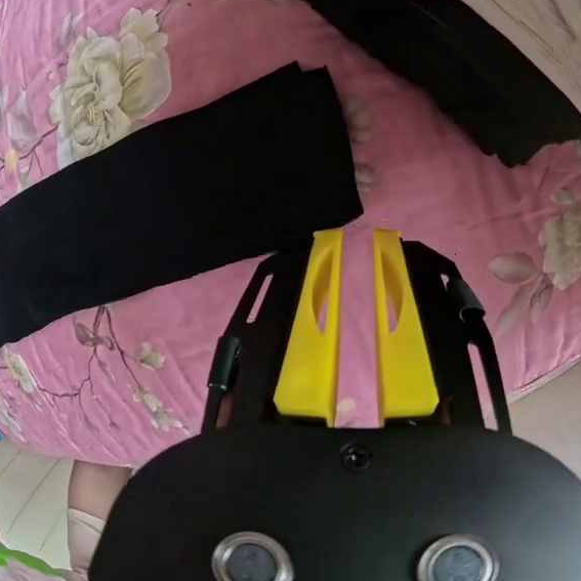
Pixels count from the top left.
**Question:** Compute the depth of the point at <377, 100> in camera coordinates. I need it in millimeters.
**Answer:** 180 mm

**Question:** What depth would a depth sensor at the camera report for the point at <263, 206>? I need it in millimeters.
**Answer:** 214 mm

**Question:** From the camera's point of view, is the point at <552, 257> more than 400 mm away? Yes or no?
**Answer:** no

